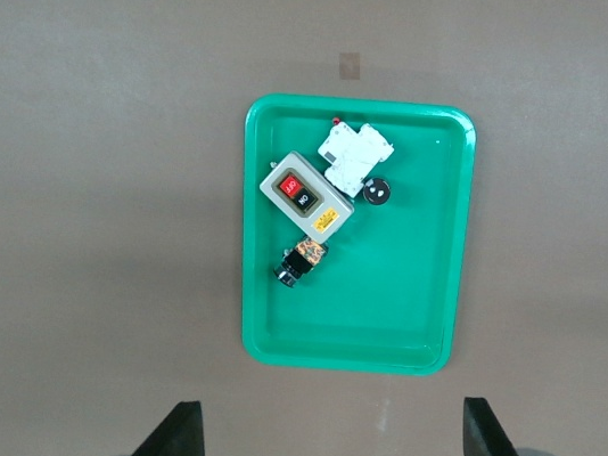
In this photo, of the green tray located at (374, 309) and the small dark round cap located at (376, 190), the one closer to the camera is the small dark round cap.
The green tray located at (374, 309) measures 26.2 centimeters across.
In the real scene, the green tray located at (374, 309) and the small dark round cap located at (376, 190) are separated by 16.6 centimeters, point to point.
